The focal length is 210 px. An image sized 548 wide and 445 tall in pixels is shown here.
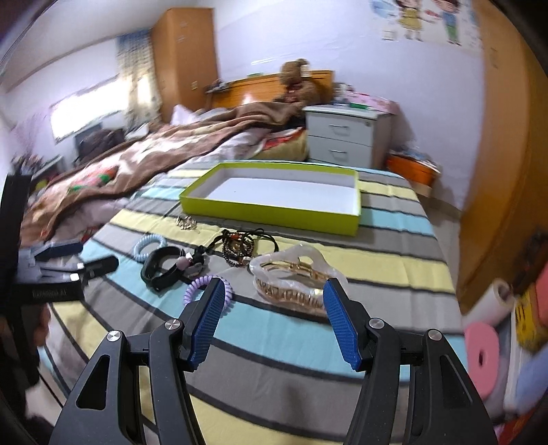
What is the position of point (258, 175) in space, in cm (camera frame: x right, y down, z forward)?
(-2.9, -11.1, 41.7)

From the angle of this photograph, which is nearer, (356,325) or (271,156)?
(356,325)

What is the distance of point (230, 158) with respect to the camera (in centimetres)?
81.0

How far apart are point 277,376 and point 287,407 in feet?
0.096

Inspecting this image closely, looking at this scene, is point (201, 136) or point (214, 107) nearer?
point (201, 136)

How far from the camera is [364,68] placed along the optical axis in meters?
1.010

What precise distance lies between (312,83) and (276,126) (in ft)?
1.370

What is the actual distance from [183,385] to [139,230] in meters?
0.332

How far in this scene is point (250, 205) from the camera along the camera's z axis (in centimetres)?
28.2

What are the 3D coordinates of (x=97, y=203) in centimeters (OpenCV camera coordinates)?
(-58.8, -9.0, 52.1)

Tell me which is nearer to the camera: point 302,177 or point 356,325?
point 356,325

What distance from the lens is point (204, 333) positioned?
79 mm

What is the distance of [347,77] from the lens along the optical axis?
112.6 cm

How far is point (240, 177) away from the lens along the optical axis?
43.0 cm

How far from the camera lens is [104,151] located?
1.676m

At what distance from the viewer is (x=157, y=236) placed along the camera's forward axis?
0.927 ft

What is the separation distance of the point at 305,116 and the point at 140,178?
36.75 inches

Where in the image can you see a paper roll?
(493, 298)
